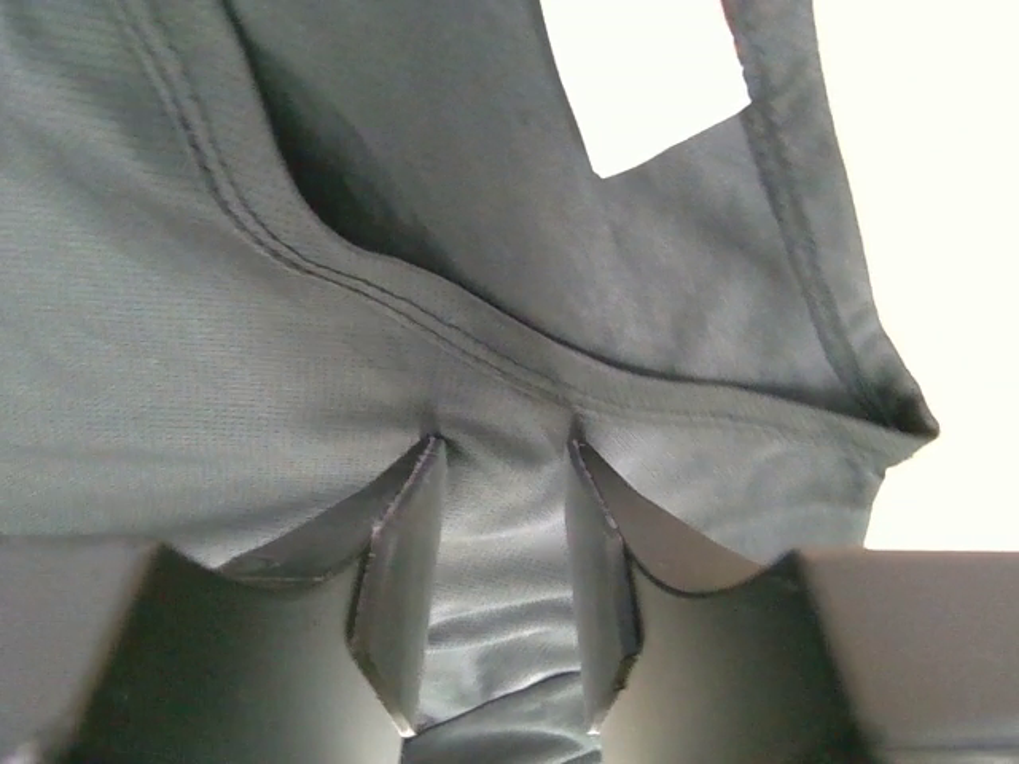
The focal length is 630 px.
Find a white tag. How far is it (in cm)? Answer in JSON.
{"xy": [648, 67], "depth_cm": 9.8}
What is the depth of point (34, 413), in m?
0.12
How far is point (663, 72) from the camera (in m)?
0.10
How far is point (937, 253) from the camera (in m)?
0.12
